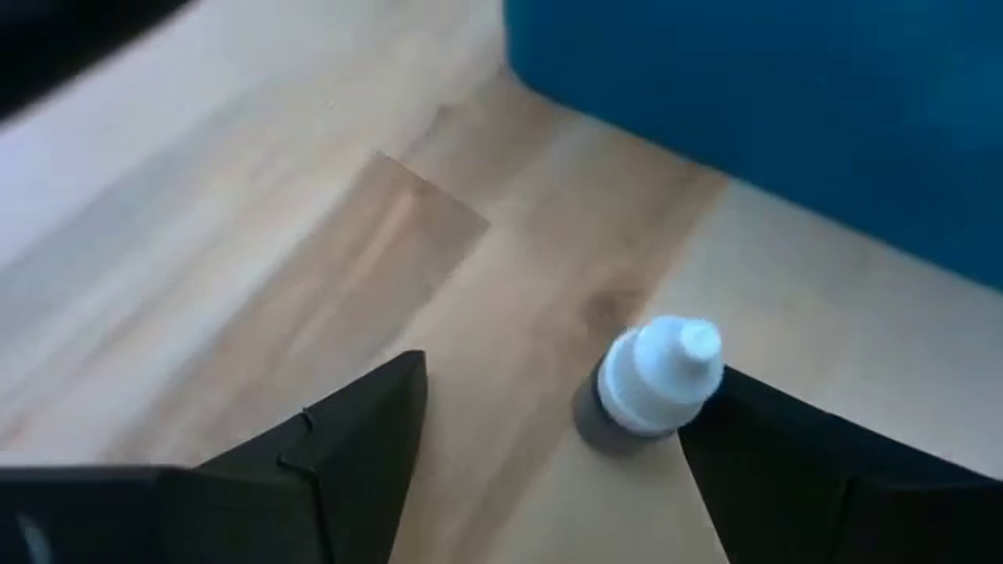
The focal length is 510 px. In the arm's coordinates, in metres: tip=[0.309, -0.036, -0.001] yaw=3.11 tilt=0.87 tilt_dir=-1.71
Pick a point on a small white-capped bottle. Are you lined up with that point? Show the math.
Small white-capped bottle: pixel (659, 376)
Going straight down, the gripper lands at: (543, 389)
Offset right in the picture: about 0.013 m
Offset up in the picture: about -0.008 m, ignoring height (the point only appears above the landing spot because of the viewpoint)
Picture right, in the arm's axes = (cos(yaw), sin(yaw)) = (cos(3.11), sin(3.11)) = (-1.000, 0.032)
Picture up, in the arm's axes = (-sin(yaw), cos(yaw)) = (-0.032, -1.000)
Move = offset right * picture right + offset up * picture up = 0.013 * (-1.000, 0.032) + (-0.008) * (-0.032, -1.000) = (-0.013, 0.008) m
New position = tip + move = (0.309, -0.036) + (-0.013, 0.008) = (0.296, -0.028) m
Distance to move = sqrt((-0.013)^2 + 0.008^2) = 0.015 m
Lined up (within 0.02 m)? 0.015 < 0.02, so yes
